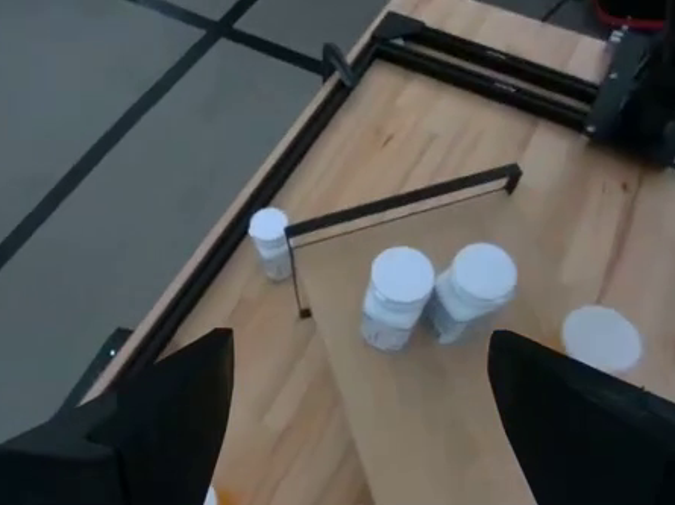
When the white cap at 601,335 is pulled away from the white bottle at 402,269, which side of the white cap at 601,335 goes first, left or right? Return JSON. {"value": "right"}
To line the white cap at 601,335 up horizontally with the white bottle at 402,269 in the image, which way should it not slide, right or left? Return JSON. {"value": "right"}
